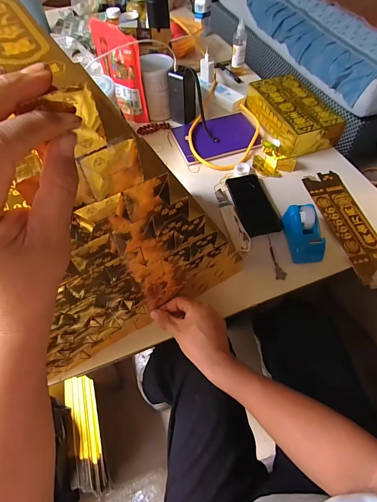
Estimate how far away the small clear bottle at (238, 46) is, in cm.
88.2
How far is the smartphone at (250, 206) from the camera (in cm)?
61.2
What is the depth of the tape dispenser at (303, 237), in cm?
54.3
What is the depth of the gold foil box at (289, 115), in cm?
74.9
